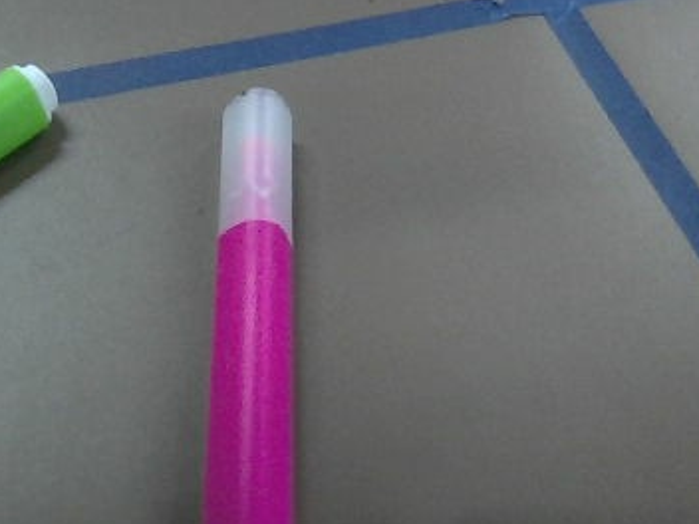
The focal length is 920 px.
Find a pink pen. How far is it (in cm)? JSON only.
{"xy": [247, 521], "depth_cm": 14.9}
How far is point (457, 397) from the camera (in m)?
0.18
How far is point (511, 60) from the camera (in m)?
0.23
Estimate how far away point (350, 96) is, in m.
0.22
